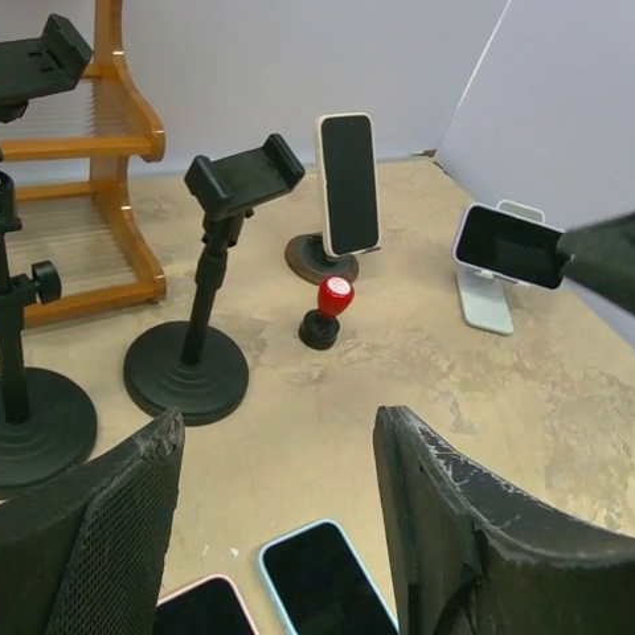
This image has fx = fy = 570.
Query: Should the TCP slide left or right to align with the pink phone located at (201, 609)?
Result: left
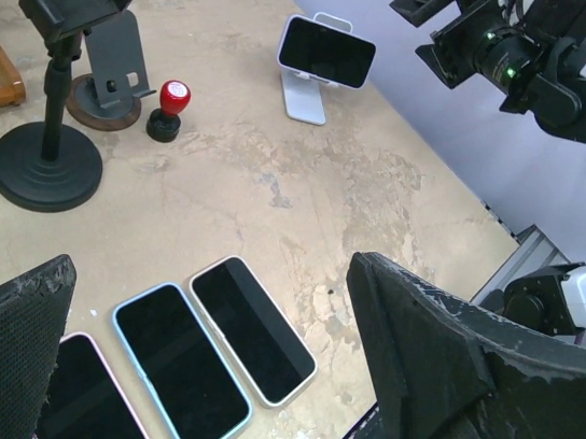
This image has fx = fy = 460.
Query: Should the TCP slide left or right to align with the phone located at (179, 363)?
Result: left
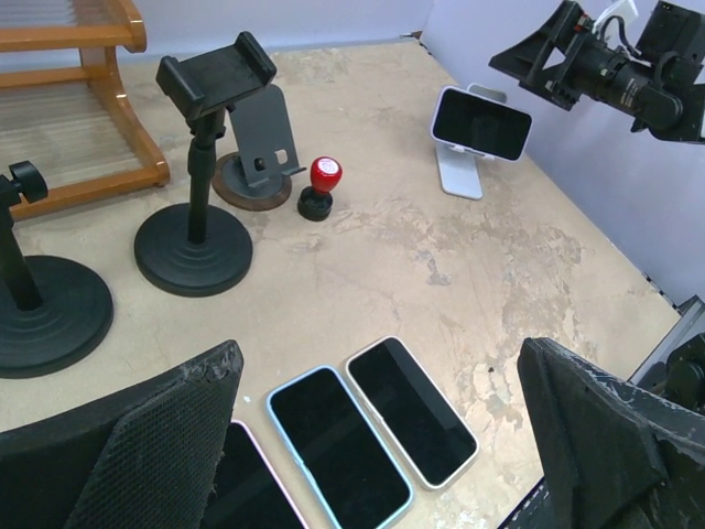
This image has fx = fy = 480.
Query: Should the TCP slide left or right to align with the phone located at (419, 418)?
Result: right
